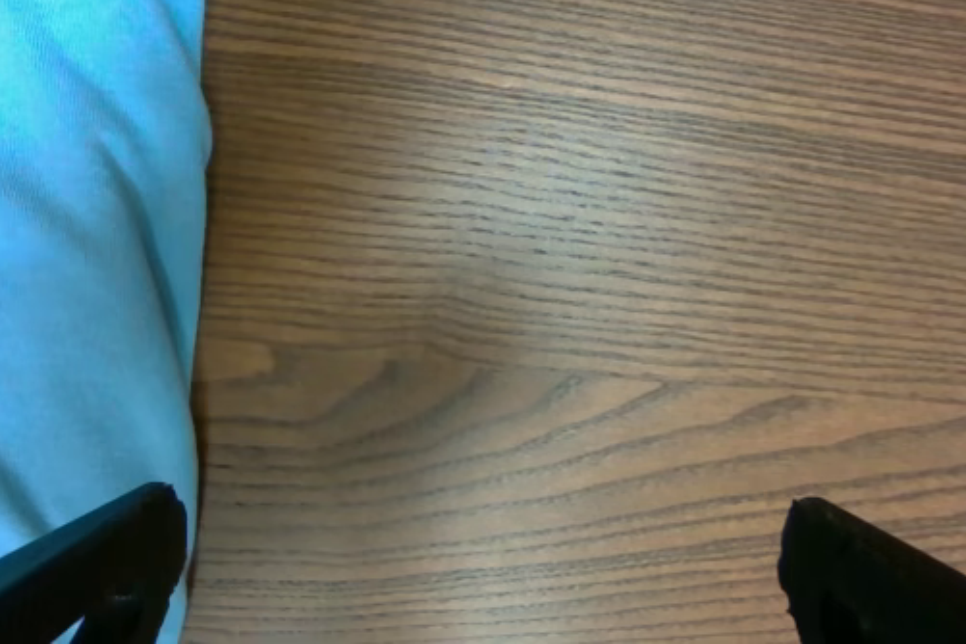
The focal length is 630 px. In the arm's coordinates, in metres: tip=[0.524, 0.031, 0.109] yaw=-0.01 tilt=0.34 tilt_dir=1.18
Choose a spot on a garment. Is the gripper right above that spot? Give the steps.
Garment: at (43, 135)
Going straight down, the gripper lands at: (440, 352)
Error right in the picture ≈ -0.109 m
Error up in the picture ≈ 0.066 m
Picture right, in the arm's axes = (cos(yaw), sin(yaw)) = (cos(-0.01), sin(-0.01)) = (1.000, -0.010)
Picture up, in the arm's axes = (-sin(yaw), cos(yaw)) = (0.010, 1.000)
Move = error right · picture right + error up · picture up = -0.109 · (1.000, -0.010) + 0.066 · (0.010, 1.000) = (-0.108, 0.067) m
Target = tip + move = (0.524, 0.031) + (-0.108, 0.067) = (0.416, 0.098) m
Distance to move = √((-0.108)² + 0.067²) = 0.127 m
Lined up (within 0.02 m)? 0.127 ≥ 0.02, so no
